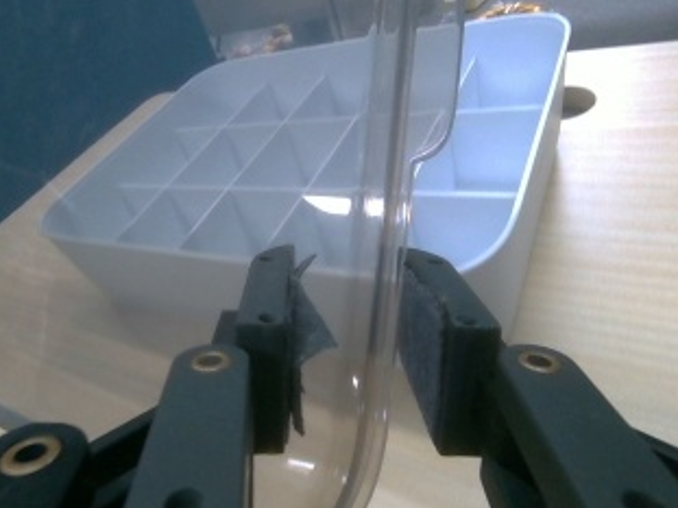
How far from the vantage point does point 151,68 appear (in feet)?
0.619

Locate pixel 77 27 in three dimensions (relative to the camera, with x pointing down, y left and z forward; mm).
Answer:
(-96, 111, 191)

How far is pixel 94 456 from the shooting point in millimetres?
59

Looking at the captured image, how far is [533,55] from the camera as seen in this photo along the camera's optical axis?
336 millimetres

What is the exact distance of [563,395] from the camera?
0.066m

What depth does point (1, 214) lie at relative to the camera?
0.697 feet

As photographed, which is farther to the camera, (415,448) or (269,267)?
(415,448)

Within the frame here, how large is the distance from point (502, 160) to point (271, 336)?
0.911 ft

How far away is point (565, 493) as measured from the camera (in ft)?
0.172

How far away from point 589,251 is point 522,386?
0.769 feet

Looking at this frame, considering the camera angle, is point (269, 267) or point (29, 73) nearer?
point (269, 267)

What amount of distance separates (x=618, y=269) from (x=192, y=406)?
0.851ft

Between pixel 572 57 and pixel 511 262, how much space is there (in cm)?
29.6

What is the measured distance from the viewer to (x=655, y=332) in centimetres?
23.1

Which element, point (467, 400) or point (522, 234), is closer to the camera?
point (467, 400)

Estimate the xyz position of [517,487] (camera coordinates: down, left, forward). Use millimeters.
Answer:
(33, -25, 69)

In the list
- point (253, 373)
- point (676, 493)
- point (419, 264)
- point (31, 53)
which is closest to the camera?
point (676, 493)

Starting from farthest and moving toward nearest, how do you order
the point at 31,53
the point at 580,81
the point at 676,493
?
the point at 580,81 > the point at 31,53 > the point at 676,493

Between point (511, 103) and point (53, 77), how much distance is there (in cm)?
30.1

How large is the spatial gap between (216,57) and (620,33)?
2005 mm

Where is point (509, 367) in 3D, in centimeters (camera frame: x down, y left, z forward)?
(1.7, -2.5, 7.2)

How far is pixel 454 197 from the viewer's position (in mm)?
243

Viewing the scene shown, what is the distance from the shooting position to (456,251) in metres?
0.258
